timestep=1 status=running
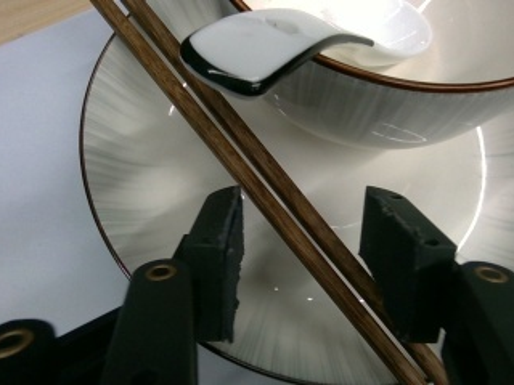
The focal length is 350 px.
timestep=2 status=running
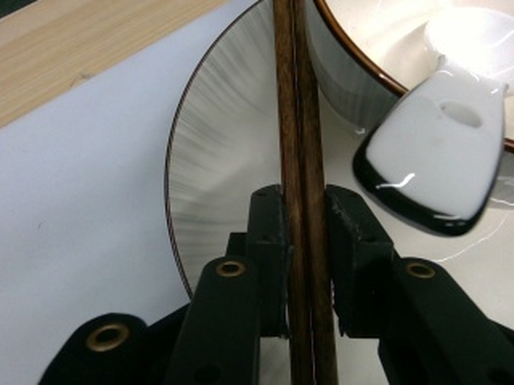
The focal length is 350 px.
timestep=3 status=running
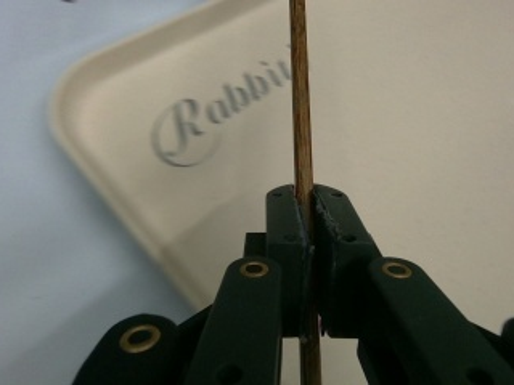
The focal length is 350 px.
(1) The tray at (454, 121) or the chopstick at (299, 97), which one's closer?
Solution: the chopstick
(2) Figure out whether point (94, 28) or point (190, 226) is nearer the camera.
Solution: point (190, 226)
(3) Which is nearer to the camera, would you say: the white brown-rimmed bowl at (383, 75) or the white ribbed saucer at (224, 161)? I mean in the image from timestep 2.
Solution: the white brown-rimmed bowl
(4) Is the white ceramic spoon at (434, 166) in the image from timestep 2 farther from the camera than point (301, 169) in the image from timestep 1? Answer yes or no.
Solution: no
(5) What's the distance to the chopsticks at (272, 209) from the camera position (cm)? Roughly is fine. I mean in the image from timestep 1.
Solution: 10cm
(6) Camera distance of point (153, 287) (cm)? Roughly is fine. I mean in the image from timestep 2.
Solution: 13cm
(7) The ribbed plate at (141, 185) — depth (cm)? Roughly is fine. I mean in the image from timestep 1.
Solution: 13cm
